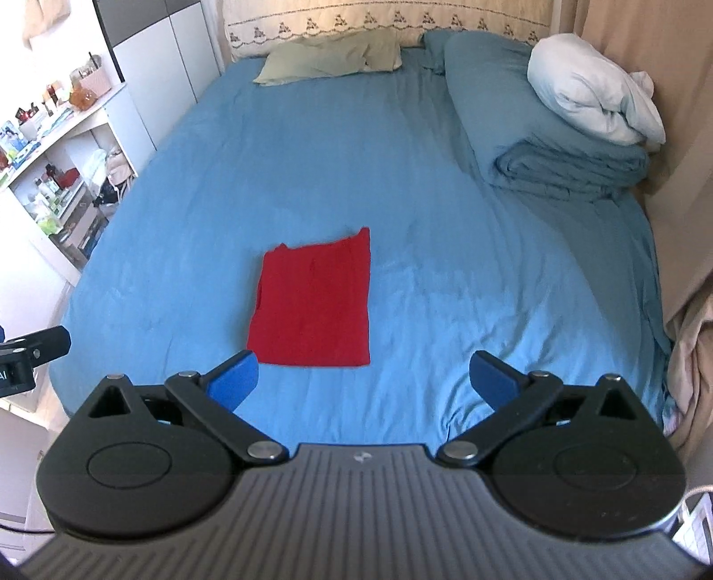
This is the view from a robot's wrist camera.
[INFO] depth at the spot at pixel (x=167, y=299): 74 centimeters
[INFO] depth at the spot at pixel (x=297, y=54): 134 centimeters
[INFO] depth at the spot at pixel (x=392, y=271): 71 centimeters
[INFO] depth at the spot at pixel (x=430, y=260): 71 centimeters
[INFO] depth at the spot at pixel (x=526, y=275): 66 centimeters
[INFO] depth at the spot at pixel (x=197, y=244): 84 centimeters
